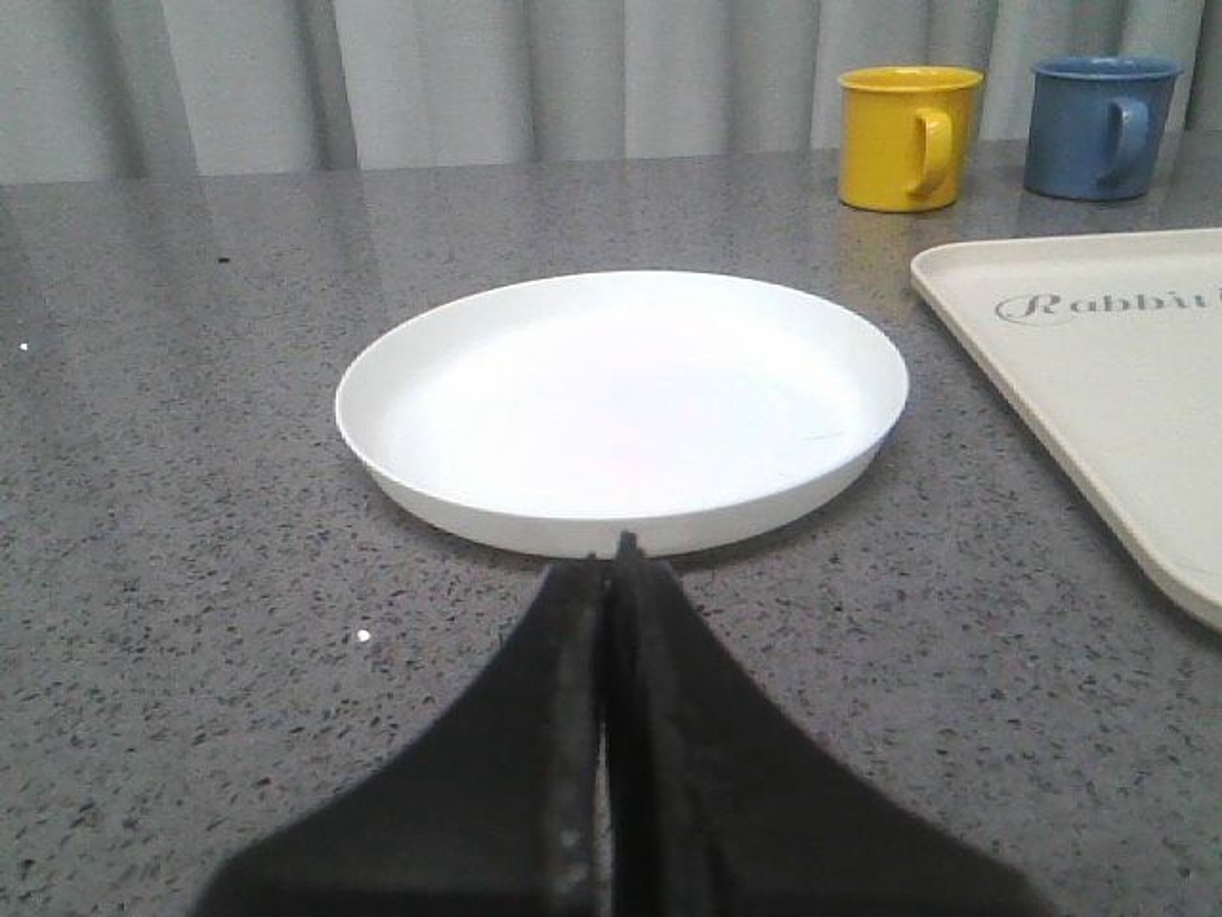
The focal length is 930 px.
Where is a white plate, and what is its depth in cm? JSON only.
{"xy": [554, 415], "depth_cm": 33.2}
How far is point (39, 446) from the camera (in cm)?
33.3
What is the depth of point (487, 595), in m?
0.24
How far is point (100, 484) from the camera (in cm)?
30.6
